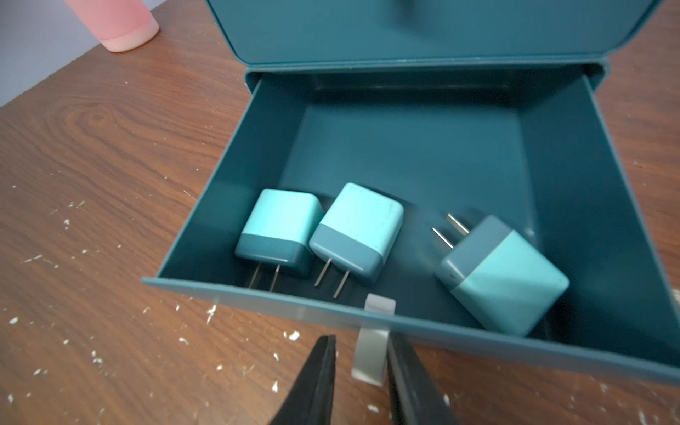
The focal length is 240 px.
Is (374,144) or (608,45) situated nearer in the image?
(608,45)

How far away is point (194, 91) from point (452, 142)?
0.989ft

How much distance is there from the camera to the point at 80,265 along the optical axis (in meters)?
0.185

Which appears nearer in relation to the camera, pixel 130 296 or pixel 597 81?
pixel 597 81

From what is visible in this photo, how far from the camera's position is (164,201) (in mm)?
207

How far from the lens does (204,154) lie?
0.231 meters

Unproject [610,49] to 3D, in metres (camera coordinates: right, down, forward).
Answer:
(0.118, -0.069, 0.107)

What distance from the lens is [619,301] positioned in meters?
0.094

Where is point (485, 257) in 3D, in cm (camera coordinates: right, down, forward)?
(7.1, 2.1, 12.2)

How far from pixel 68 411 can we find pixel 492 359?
0.783 ft

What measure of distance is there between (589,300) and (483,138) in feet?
0.381

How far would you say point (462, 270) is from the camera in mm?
123

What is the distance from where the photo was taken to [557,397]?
114mm

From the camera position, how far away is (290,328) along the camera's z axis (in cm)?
14.3

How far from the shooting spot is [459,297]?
0.129m

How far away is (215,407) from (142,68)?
42.3 centimetres
